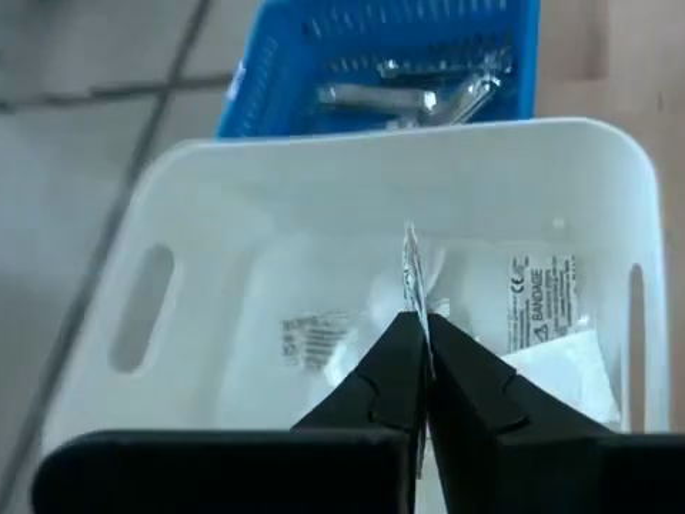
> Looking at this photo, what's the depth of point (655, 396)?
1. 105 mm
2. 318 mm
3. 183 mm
1
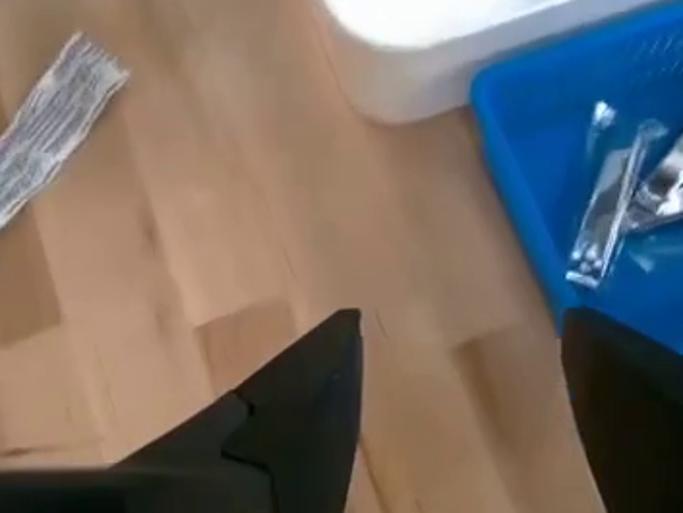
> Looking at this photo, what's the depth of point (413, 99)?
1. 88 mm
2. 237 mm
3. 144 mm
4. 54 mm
2
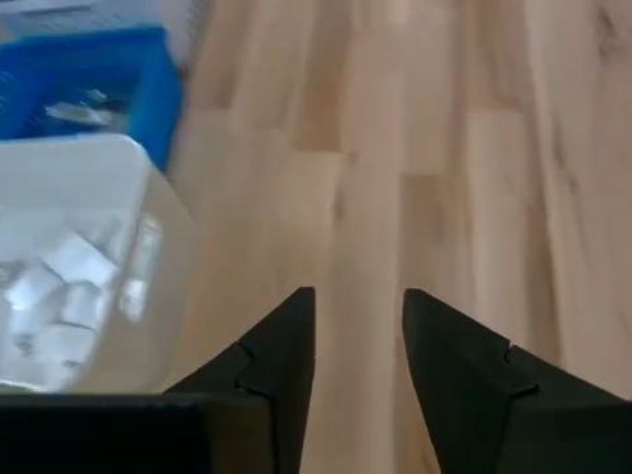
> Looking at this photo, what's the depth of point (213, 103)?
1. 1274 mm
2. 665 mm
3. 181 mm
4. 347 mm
4
